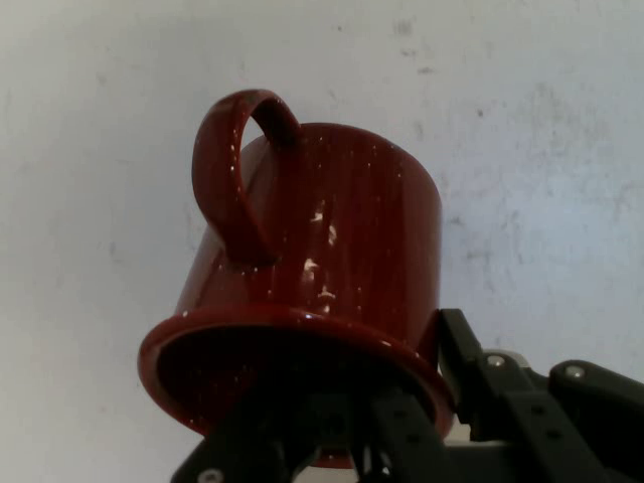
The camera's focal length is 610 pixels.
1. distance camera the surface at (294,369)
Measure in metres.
0.145
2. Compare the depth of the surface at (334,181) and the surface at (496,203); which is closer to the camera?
surface at (334,181)
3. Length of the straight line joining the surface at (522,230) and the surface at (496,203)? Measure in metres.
0.018
